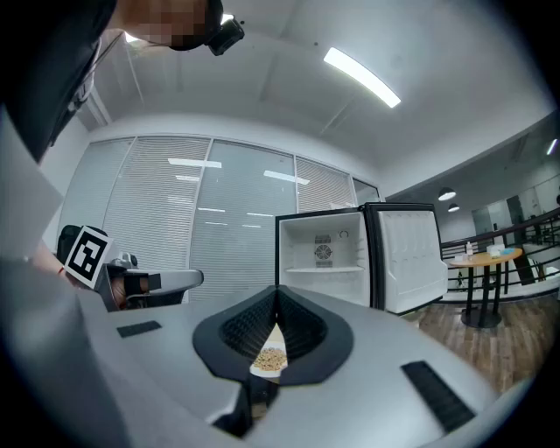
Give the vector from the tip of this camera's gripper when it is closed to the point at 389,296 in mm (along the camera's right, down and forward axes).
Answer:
(385, 203, 239)

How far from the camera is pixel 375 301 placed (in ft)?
1.238

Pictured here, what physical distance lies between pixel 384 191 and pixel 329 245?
2753 mm

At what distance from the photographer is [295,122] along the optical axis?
2.009 m

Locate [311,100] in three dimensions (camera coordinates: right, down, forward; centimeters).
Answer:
(50.9, -203.2, 170.9)

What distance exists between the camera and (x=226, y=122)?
1550 millimetres

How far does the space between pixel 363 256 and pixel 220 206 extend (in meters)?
1.269

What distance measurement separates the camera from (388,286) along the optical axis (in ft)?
1.186

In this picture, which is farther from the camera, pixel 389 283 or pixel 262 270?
pixel 262 270

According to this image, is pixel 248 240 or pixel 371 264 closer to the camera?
pixel 371 264

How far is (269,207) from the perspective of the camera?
4.757 ft

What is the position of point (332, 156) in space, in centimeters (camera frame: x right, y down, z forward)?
(91.8, -115.9, 209.0)

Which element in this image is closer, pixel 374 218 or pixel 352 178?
pixel 374 218

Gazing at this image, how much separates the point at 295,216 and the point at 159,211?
4.302 feet

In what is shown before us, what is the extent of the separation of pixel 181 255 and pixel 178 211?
1.380 ft

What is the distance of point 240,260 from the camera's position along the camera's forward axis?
120.8cm

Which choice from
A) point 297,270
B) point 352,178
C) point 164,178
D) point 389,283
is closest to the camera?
point 389,283

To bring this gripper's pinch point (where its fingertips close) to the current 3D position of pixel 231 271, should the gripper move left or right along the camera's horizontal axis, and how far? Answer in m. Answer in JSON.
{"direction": "left", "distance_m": 0.450}

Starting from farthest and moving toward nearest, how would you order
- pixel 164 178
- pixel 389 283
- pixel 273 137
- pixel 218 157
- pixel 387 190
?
pixel 387 190 → pixel 273 137 → pixel 218 157 → pixel 164 178 → pixel 389 283

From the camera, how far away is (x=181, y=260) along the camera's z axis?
100.7 cm

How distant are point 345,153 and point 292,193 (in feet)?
5.330

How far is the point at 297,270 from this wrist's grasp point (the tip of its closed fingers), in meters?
0.515

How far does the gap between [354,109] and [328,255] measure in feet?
7.898

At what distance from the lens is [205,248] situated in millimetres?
1121

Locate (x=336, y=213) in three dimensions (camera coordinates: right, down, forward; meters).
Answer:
(0.240, -0.036, 0.542)

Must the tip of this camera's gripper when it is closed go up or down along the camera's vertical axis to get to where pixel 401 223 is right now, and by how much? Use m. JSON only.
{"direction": "up", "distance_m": 0.048}

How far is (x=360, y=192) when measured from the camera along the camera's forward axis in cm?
222.0
